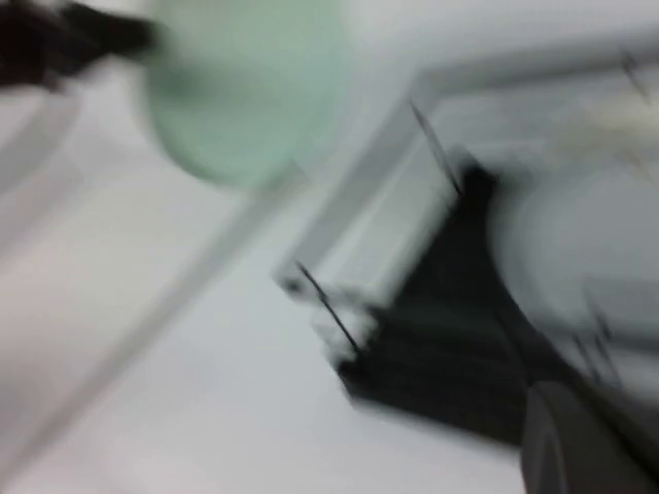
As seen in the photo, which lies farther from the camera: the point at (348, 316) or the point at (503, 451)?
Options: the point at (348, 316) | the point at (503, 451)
the point at (348, 316)

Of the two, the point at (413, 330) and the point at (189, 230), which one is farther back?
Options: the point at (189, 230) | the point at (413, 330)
the point at (189, 230)

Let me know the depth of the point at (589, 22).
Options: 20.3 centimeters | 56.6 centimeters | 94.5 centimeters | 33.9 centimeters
56.6 centimeters

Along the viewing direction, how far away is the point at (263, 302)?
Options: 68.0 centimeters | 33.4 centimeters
68.0 centimeters

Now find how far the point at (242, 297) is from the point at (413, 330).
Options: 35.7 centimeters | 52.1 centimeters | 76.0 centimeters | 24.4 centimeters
24.4 centimeters

